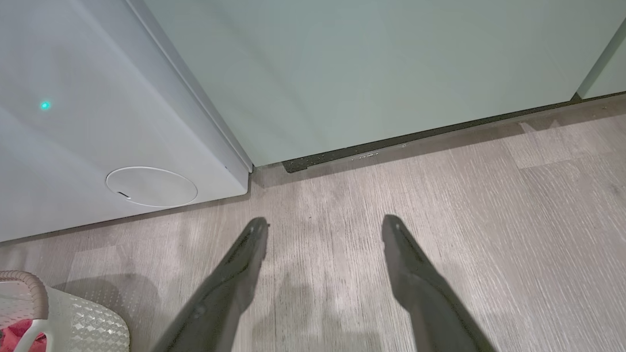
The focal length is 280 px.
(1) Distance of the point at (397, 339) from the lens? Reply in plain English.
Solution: That's 32.0 cm.
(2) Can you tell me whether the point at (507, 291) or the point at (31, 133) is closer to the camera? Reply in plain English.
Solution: That's the point at (31, 133).
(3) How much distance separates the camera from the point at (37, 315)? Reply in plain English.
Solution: Close to 27.4 cm.
